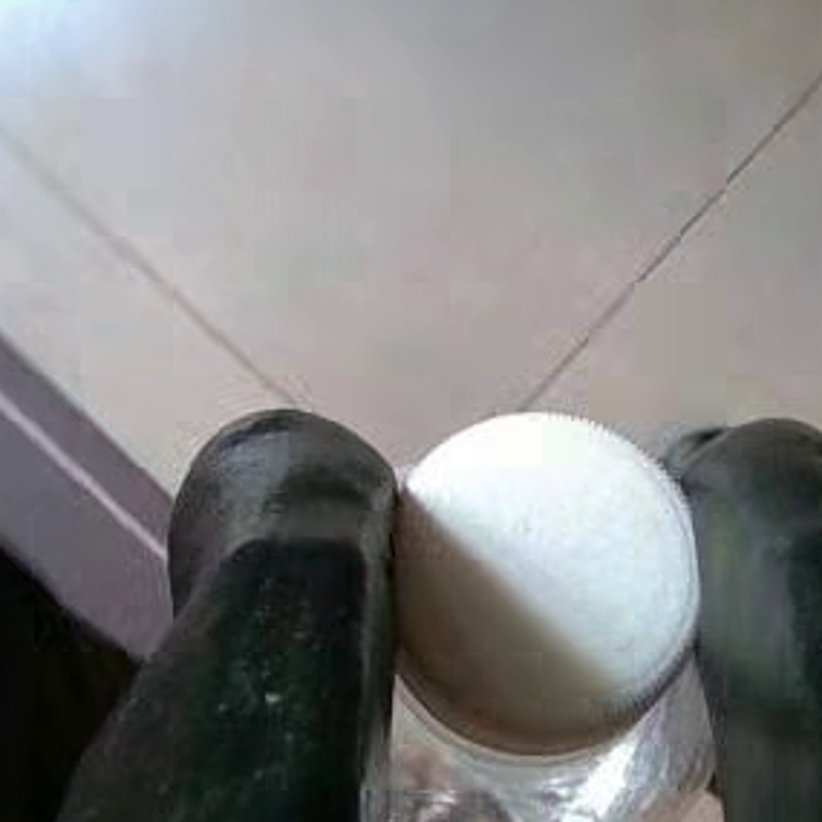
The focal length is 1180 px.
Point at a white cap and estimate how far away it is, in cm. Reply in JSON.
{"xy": [549, 581], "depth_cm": 9.0}
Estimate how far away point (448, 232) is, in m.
0.63
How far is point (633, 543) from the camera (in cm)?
9.1
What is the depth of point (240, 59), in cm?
64.5
